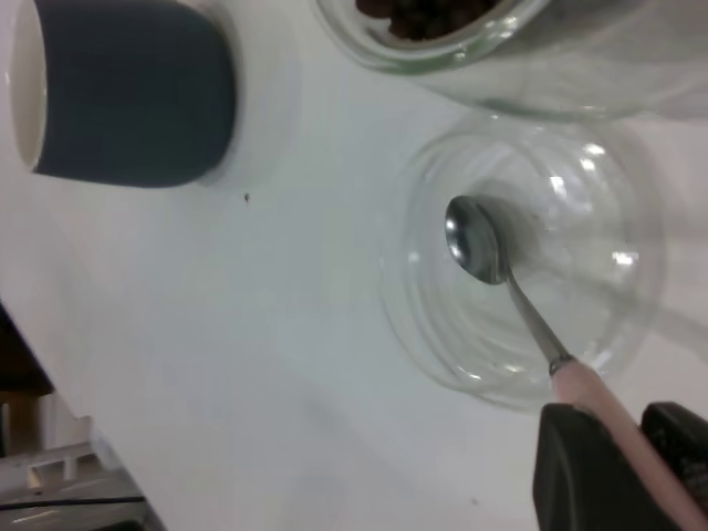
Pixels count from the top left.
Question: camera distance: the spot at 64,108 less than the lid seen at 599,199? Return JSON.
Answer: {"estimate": false}

